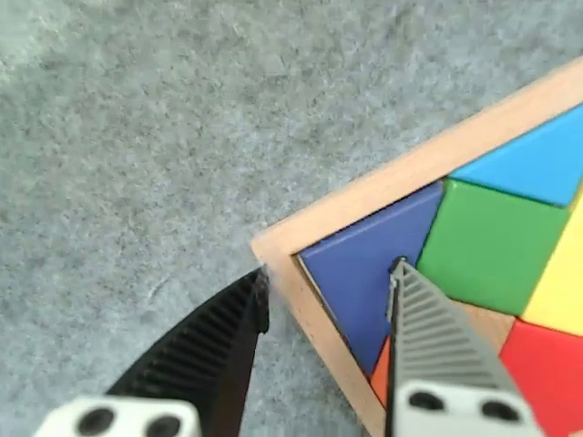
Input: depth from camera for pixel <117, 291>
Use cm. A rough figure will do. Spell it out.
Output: Fifteen centimetres
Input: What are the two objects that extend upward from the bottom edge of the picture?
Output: They are the black, ridged fingers of a gripper.
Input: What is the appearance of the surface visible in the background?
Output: The surface is grey with a mottled, speckled texture.
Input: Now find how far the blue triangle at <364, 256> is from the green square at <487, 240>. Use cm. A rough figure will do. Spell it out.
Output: Four centimetres
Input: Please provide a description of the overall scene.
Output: A light wooden frame holding flat, brightly coloured geometric pieces rests on a speckled grey surface. The pieces resemble those of a tangram puzzle. Two dark, ridged gripper fingers extend from the bottom of the view toward a corner of the frame.
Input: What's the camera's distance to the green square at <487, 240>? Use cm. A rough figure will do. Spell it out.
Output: Twelve centimetres
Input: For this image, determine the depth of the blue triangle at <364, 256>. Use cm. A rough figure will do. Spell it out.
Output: Thirteen centimetres
